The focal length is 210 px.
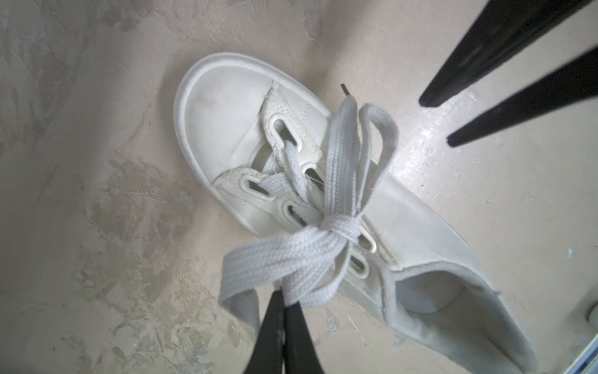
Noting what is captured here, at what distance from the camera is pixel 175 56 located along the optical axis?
0.496 feet

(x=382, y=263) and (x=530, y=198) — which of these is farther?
(x=530, y=198)

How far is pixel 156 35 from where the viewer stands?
5.79 inches

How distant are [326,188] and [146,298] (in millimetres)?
204

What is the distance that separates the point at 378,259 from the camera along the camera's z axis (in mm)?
108

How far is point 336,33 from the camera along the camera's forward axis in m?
0.156

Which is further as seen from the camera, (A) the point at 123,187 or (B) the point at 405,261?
(A) the point at 123,187

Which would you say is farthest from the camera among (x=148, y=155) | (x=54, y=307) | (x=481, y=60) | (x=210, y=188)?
(x=54, y=307)

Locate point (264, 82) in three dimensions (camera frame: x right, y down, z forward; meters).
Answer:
(-0.020, -0.054, 0.117)

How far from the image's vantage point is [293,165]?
0.117m

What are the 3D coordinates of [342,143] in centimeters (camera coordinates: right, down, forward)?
(2.3, -2.3, 11.9)

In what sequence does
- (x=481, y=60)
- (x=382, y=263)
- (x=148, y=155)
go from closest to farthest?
1. (x=481, y=60)
2. (x=382, y=263)
3. (x=148, y=155)

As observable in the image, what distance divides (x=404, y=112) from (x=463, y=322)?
0.467 feet

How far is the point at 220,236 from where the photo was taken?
0.610 ft

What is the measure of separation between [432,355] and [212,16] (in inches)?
13.66

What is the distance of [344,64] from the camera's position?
16.1 centimetres

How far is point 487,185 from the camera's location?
191 millimetres

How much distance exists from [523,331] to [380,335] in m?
0.130

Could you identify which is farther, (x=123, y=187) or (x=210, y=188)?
(x=123, y=187)

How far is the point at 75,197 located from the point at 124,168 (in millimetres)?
53

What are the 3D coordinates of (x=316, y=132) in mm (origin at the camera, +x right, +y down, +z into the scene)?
(9, -30, 123)

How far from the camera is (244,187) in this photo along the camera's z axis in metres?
0.130
